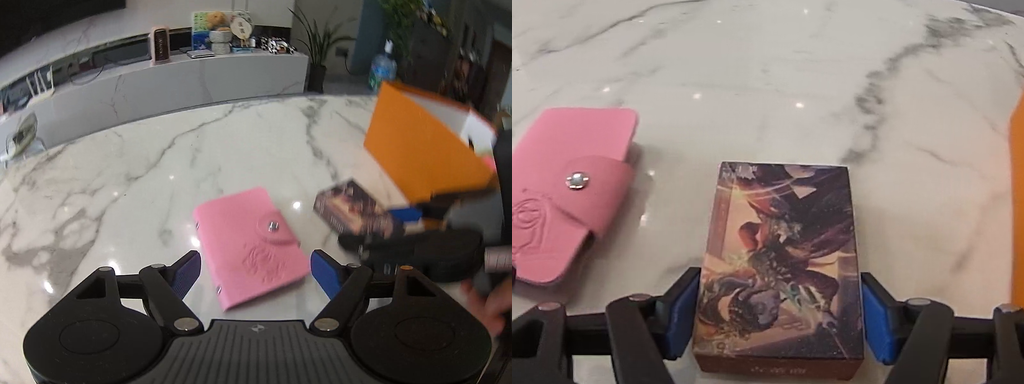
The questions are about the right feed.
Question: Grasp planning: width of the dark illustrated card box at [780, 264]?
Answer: 5.0 centimetres

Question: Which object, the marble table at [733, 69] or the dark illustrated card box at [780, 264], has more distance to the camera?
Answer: The marble table

